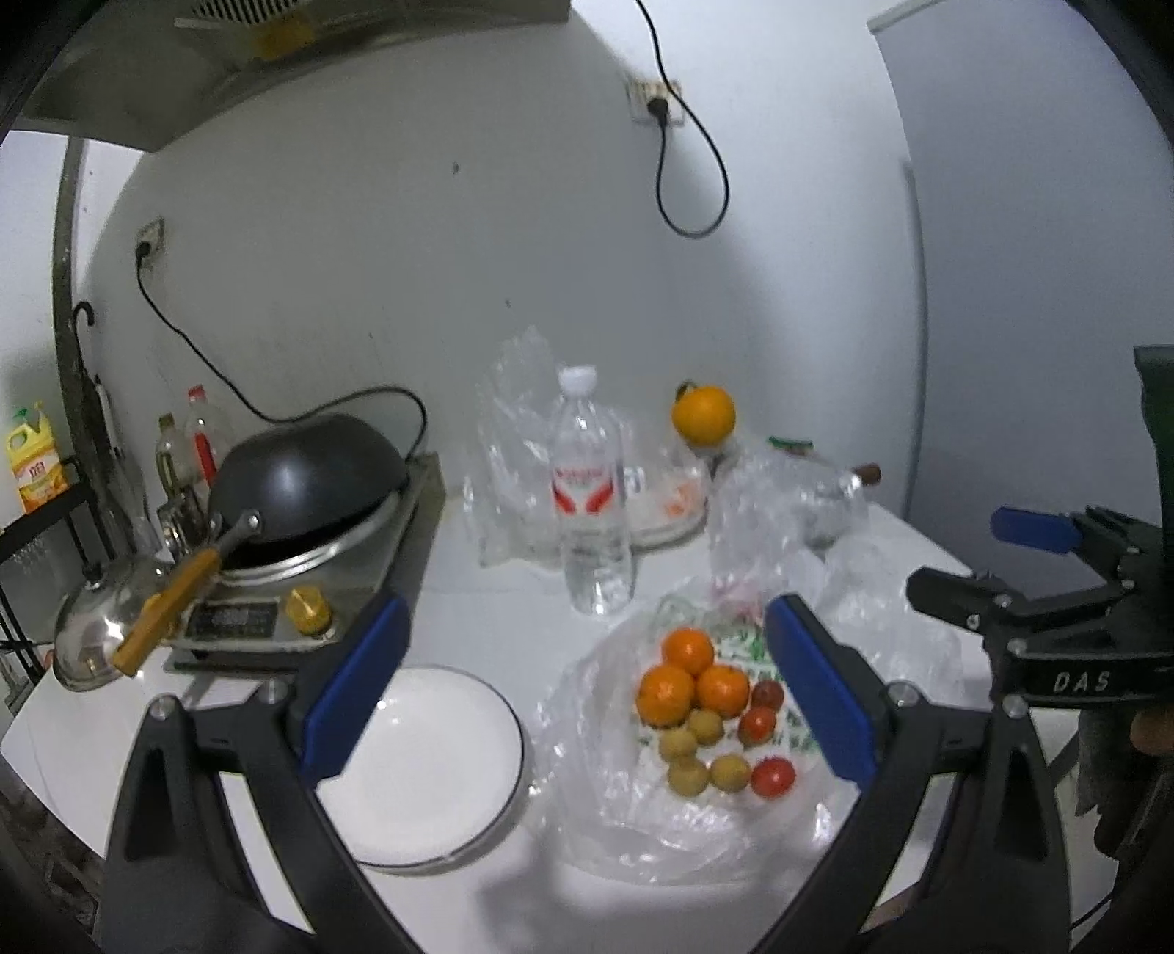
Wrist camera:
> Measured from the camera, is the empty white plate at (430, 764) closer or farther than the black wok? Return JSON.
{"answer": "closer"}
> With the larger orange at (703, 414) as the goal, is the required motion of the empty white plate at (430, 764) to the left or to the right in the image? Return JSON.
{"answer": "right"}
> Okay, so there's the larger orange at (703, 414). Is the empty white plate at (430, 764) farther from the camera than that, or closer? Return JSON.
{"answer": "closer"}
> From the camera's view, compared with the larger orange at (703, 414), is the black wok right or left? Return JSON.
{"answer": "left"}
> Is the larger orange at (703, 414) narrow enough to fit in the gripper, which opens to 7 cm? Return JSON.
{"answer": false}
> The larger orange at (703, 414) is the goal: which vertical direction on screen gets the empty white plate at (430, 764) there? Return JSON.
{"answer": "up"}
> On the screen, which way vertically is the empty white plate at (430, 764) from the black wok? Up or down? Return JSON.
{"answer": "down"}
